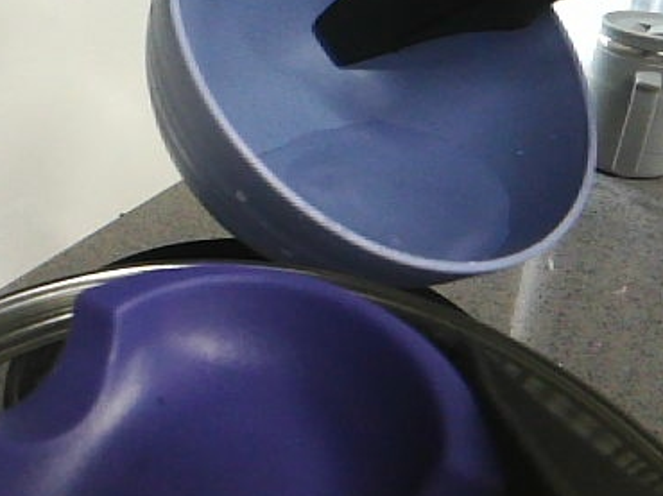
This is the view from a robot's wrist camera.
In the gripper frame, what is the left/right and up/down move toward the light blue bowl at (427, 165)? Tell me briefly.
You'd move 7.9 cm to the right and 4.5 cm down.
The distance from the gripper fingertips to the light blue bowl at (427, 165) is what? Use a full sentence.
Distance from the claw tips to the light blue bowl at (427, 165) is estimated at 20.9 cm.
